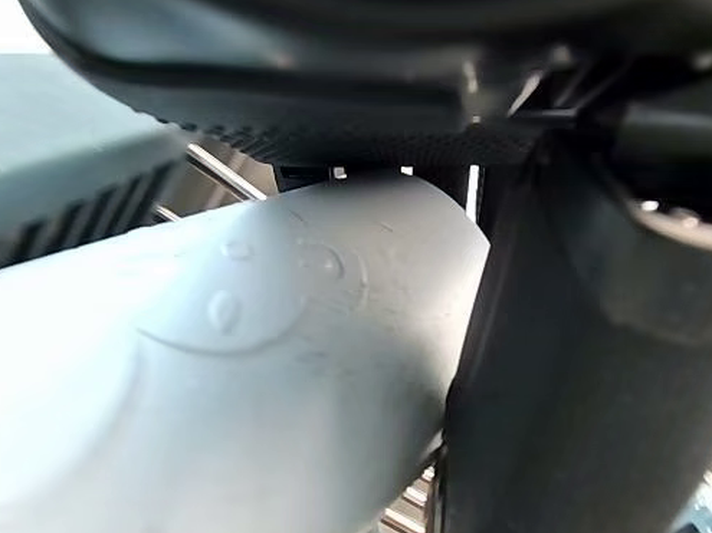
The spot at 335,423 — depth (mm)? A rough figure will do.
66 mm or so.
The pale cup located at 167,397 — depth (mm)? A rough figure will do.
61 mm or so.
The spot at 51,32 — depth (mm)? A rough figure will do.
52 mm or so.
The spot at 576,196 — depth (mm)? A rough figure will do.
46 mm or so.
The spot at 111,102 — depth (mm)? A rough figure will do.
73 mm or so.
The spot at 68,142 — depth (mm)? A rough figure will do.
65 mm or so.
